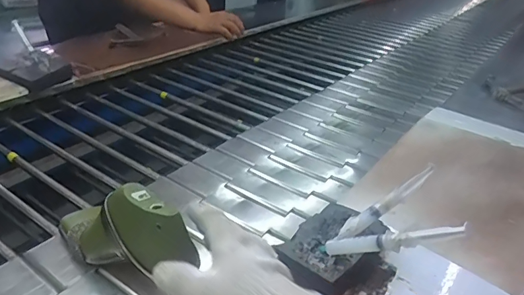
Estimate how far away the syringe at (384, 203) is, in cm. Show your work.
Edges: (333, 239), (433, 171)
Real size: about 14.0 cm
Size in the image = sqrt((433 - 333)^2 + (239 - 171)^2) = 121 px
Focal length: about 440 px
Distance = focal length * real size / size in the image = 440 * 14.0 / 121 = 50.9 cm
